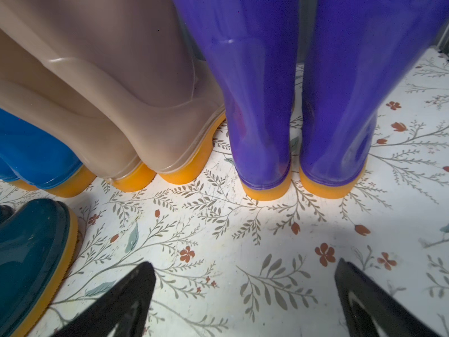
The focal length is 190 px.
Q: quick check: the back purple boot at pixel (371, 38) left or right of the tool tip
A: I'm going with right.
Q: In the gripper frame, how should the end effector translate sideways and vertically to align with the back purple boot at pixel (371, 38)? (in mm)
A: To line the gripper up with the back purple boot at pixel (371, 38) in its own frame, it should move 52 mm to the right and 97 mm up.
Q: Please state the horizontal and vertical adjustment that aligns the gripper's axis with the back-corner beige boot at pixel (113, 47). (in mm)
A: It's 97 mm to the left and 98 mm up.
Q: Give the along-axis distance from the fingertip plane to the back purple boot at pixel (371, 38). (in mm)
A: Looks like 32 mm.
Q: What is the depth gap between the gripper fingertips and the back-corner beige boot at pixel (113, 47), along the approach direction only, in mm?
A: I'd say 92 mm.
